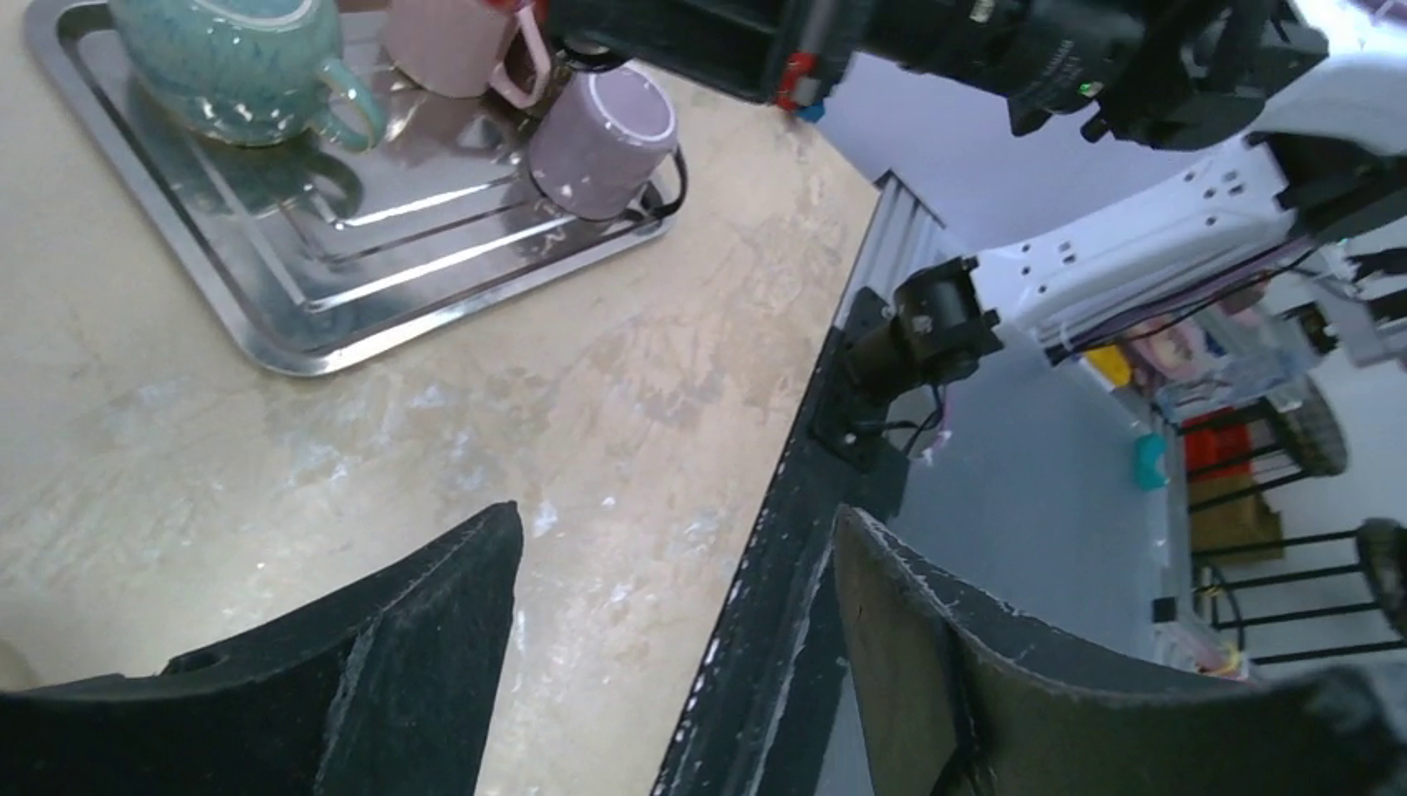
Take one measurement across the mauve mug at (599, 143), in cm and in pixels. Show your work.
Physical span ≈ 11.4 cm
Edges: (527, 145), (675, 141)
Span in pixels = sqrt((675 - 527)^2 + (145 - 141)^2) = 148 px
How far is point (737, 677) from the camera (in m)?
0.48
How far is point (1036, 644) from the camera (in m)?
0.08
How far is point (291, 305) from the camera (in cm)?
40.8
